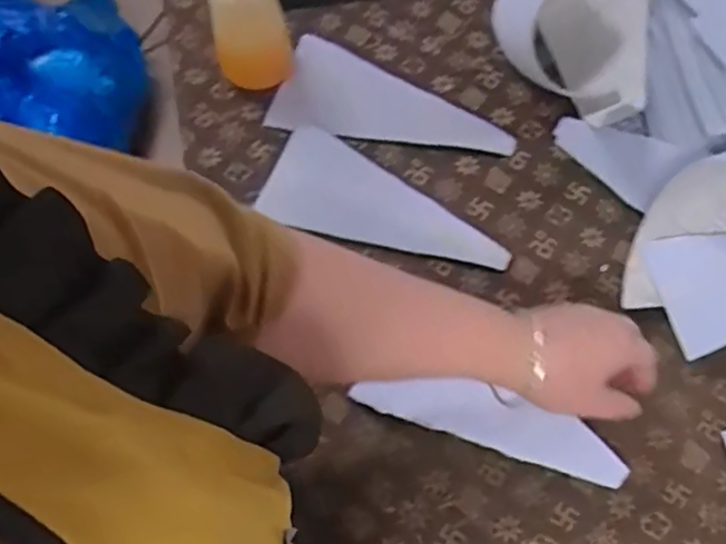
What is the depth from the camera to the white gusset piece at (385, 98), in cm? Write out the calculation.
Edges: (267, 111), (516, 142)
True size across the line of sight ≈ 23.6 cm
Size in pixels = √((516 - 267)² + (142 - 111)²) = 251 px
Focal length ≈ 640 px
Distance from the camera = focal length · true size / size in pixels = 640 · 23.6 / 251 = 60.2 cm
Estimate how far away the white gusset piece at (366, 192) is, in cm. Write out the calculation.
Edges: (281, 152), (503, 270)
True size across the line of sight ≈ 22.6 cm
Size in pixels = √((503 - 281)² + (270 - 152)²) = 251 px
Distance from the camera = focal length · true size / size in pixels = 640 · 22.6 / 251 = 57.6 cm
